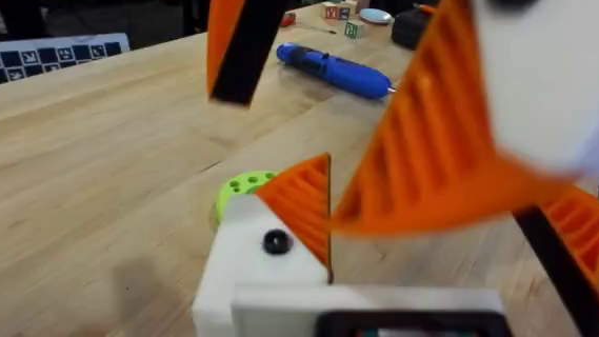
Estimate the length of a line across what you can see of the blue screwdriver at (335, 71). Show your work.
Actual size ≈ 4.4 cm
Endpoints: (331, 84), (340, 58)
Size in pixels = √((340 − 331)² + (84 − 58)²) = 28 px
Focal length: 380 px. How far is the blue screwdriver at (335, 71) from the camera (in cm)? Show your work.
Depth = focal length × actual size / size in pixels = 380 × 4.4 / 28 = 59.7 cm
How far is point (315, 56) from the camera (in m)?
0.636
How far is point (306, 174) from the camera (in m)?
0.171
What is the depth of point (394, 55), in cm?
79.8
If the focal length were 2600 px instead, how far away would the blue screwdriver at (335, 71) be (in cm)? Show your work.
Depth = focal length × actual size / size in pixels = 2600 × 4.4 / 28 = 408.6 cm
